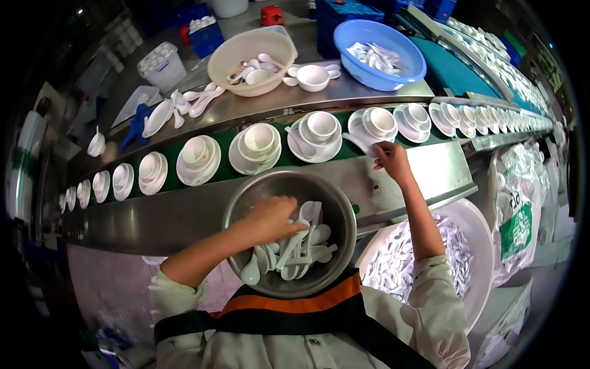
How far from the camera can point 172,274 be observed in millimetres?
233

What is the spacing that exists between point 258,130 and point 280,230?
0.308 m

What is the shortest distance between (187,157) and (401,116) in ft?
2.205

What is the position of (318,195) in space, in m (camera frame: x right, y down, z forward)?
(0.054, 0.045, 0.406)

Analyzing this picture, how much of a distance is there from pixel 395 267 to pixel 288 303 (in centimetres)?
71.8

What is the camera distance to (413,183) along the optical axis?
0.329m

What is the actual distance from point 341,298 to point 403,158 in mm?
295

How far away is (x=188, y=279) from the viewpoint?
241 mm

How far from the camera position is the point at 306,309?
229mm

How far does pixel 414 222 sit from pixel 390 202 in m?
0.121

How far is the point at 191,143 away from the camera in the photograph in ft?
1.602

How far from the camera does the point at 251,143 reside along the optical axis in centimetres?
49.5

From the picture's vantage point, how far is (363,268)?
525 mm

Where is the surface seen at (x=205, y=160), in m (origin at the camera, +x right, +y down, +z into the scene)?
(-0.251, -0.039, 0.499)

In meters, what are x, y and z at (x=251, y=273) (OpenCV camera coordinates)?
(-0.077, 0.184, 0.311)

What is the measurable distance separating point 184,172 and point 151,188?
0.503ft

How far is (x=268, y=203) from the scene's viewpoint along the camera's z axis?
31.8 centimetres

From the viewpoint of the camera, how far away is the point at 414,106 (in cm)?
48.5
